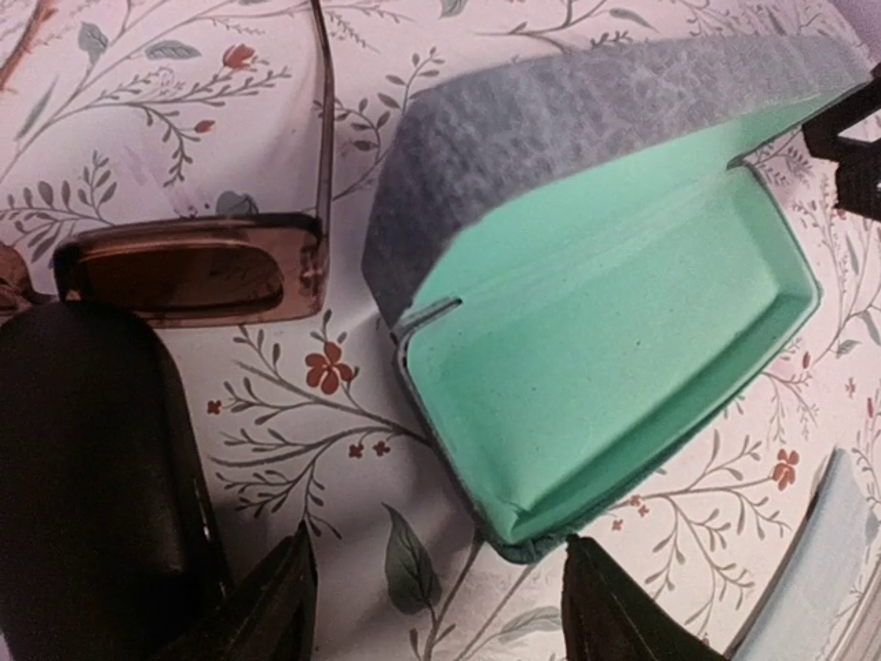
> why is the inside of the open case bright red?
it isn't red, it's mint green
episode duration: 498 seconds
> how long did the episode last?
498 seconds
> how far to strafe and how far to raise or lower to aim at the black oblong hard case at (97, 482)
Left 2.7 in; up 1.1 in.
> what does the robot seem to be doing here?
probably putting glasses in a case
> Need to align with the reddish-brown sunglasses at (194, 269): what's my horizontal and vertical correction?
Left 1.9 in; up 2.4 in.
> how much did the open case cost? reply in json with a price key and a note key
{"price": null, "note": "can't tell the price from a photo"}
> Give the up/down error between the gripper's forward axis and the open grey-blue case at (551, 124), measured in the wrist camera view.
Up 3.4 in.
